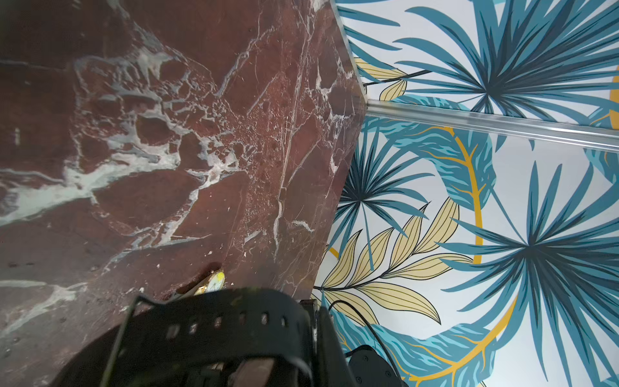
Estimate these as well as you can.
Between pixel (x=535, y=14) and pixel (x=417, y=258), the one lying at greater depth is pixel (x=417, y=258).
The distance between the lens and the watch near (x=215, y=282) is 10 inches.
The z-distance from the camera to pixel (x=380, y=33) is 16 inches.
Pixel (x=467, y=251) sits 22 inches from the camera.
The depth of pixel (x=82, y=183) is 5 inches.
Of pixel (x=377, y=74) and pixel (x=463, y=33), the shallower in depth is pixel (x=463, y=33).
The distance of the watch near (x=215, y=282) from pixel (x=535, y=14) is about 21 inches.
